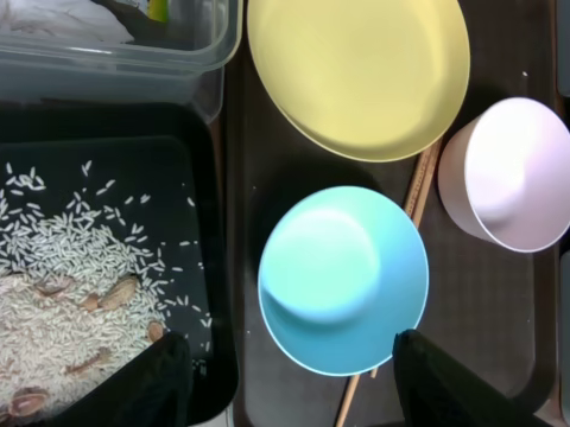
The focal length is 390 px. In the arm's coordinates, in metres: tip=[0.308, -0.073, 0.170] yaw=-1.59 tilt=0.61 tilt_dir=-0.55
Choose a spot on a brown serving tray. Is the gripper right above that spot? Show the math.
Brown serving tray: pixel (253, 239)
Where the gripper would land: (202, 278)
Gap right in the picture ≈ 0.035 m
Gap up in the picture ≈ 0.027 m
Picture right, in the arm's axes = (cos(yaw), sin(yaw)) = (cos(-1.59), sin(-1.59)) = (-0.019, -1.000)
Picture up, in the arm's axes = (-sin(yaw), cos(yaw)) = (1.000, -0.019)
Move = gap right * picture right + gap up * picture up = 0.035 * (-0.019, -1.000) + 0.027 * (1.000, -0.019) = (0.026, -0.036) m
Goal = tip + move = (0.308, -0.073) + (0.026, -0.036) = (0.334, -0.109) m
Length of the move = sqrt(0.026^2 + (-0.036)^2) = 0.044 m
Lined up (within 0.02 m)? 0.044 >= 0.02, so no
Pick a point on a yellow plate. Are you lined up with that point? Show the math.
Yellow plate: pixel (359, 71)
Where the gripper would land: (202, 278)
Gap right in the picture ≈ 0.117 m
Gap up in the picture ≈ 0.158 m
Picture right, in the arm's axes = (cos(yaw), sin(yaw)) = (cos(-1.59), sin(-1.59)) = (-0.019, -1.000)
Picture up, in the arm's axes = (-sin(yaw), cos(yaw)) = (1.000, -0.019)
Move = gap right * picture right + gap up * picture up = 0.117 * (-0.019, -1.000) + 0.158 * (1.000, -0.019) = (0.156, -0.120) m
Goal = tip + move = (0.308, -0.073) + (0.156, -0.120) = (0.464, -0.193) m
Length of the move = sqrt(0.156^2 + (-0.120)^2) = 0.197 m
Lined up (within 0.02 m)? 0.197 >= 0.02, so no
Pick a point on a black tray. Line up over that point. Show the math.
Black tray: pixel (87, 155)
Where the gripper would land: (202, 278)
Gap right in the picture ≈ -0.073 m
Gap up in the picture ≈ 0.078 m
Picture right, in the arm's axes = (cos(yaw), sin(yaw)) = (cos(-1.59), sin(-1.59)) = (-0.019, -1.000)
Picture up, in the arm's axes = (-sin(yaw), cos(yaw)) = (1.000, -0.019)
Move = gap right * picture right + gap up * picture up = -0.073 * (-0.019, -1.000) + 0.078 * (1.000, -0.019) = (0.079, 0.072) m
Goal = tip + move = (0.308, -0.073) + (0.079, 0.072) = (0.387, -0.001) m
Length of the move = sqrt(0.079^2 + 0.072^2) = 0.107 m
Lined up before moving (within 0.02 m)? 0.107 >= 0.02, so no
